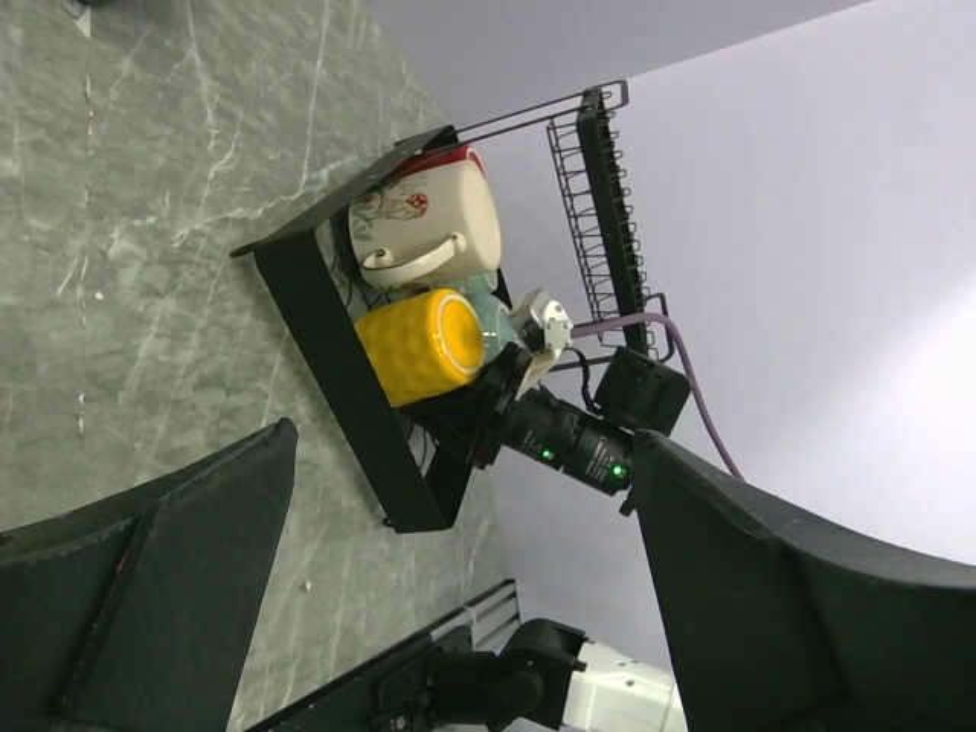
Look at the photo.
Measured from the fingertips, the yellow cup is 327 millimeters away.
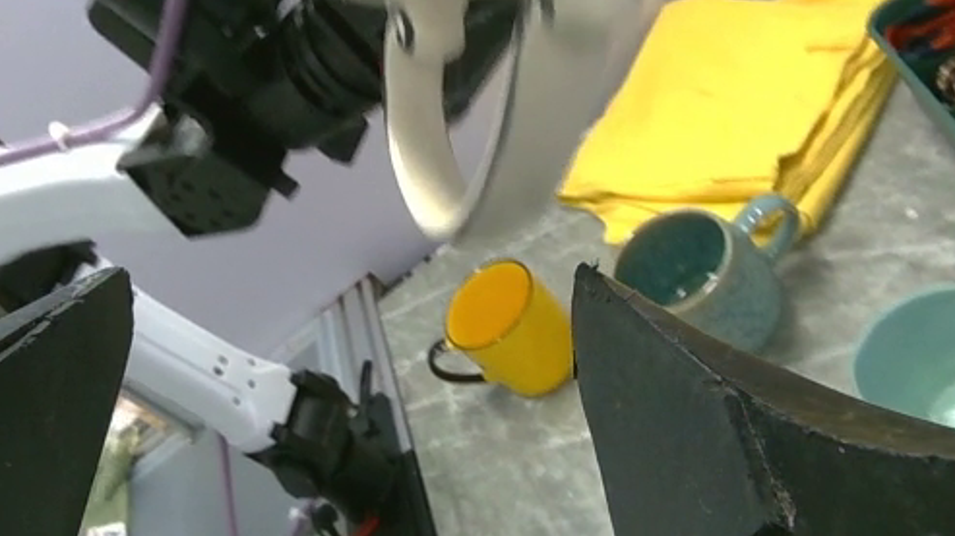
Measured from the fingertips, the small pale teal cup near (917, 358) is 432 millimeters away.
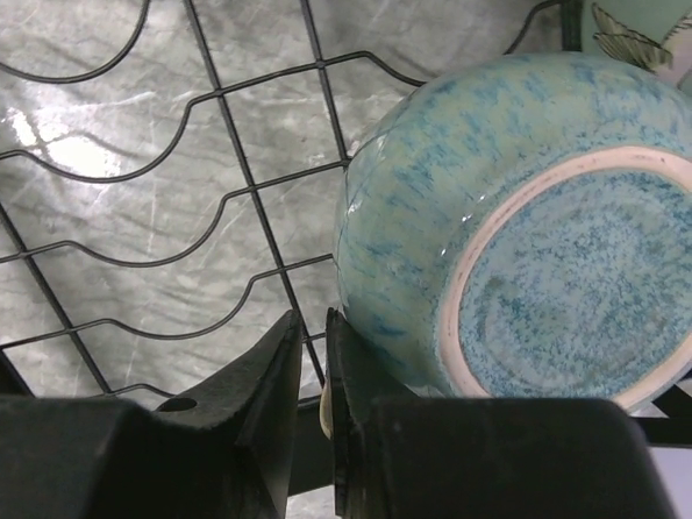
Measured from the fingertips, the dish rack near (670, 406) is 130 millimeters away.
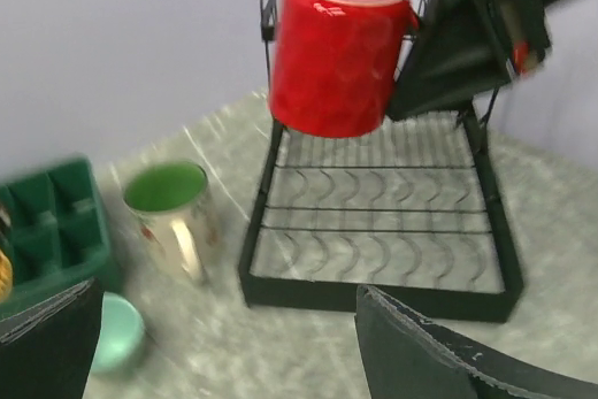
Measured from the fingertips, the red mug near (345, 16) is 194 millimeters away.
